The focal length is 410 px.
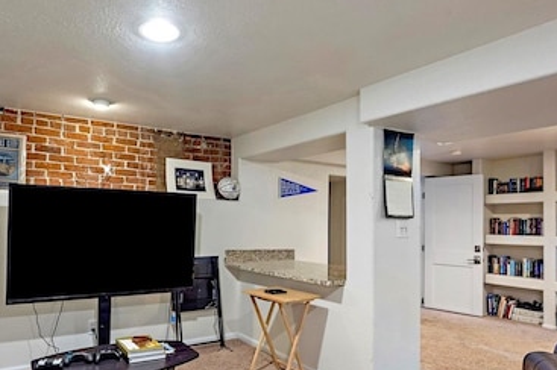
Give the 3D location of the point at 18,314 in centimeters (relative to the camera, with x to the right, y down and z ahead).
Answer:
(-218, 109, 303)

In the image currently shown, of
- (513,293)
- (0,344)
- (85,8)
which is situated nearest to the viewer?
(85,8)

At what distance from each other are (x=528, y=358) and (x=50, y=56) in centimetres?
308

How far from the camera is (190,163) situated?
168 inches

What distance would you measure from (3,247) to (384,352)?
10.3 ft

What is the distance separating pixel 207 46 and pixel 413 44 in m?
1.11

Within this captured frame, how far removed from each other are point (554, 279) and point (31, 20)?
6394 mm

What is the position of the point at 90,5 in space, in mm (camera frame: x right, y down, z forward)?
(-859, -814, 1780)

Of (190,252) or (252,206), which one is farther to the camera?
(252,206)

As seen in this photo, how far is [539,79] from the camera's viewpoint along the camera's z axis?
2.27 m

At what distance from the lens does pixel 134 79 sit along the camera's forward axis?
2711 millimetres

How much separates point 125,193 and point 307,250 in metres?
2.66

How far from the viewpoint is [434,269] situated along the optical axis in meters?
6.66

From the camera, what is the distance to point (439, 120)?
310 centimetres

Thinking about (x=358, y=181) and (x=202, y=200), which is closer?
(x=358, y=181)

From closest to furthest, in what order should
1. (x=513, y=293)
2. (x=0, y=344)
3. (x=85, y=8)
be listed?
(x=85, y=8) → (x=0, y=344) → (x=513, y=293)

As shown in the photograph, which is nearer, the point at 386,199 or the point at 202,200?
the point at 386,199

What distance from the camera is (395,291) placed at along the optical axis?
3246 millimetres

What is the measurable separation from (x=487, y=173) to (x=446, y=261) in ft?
4.71

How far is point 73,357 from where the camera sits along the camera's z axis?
2.14m

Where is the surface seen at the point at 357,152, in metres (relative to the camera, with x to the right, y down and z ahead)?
(0.56, -0.24, 3.27)

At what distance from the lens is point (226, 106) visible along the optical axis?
11.3ft

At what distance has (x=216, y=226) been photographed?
4.25 metres
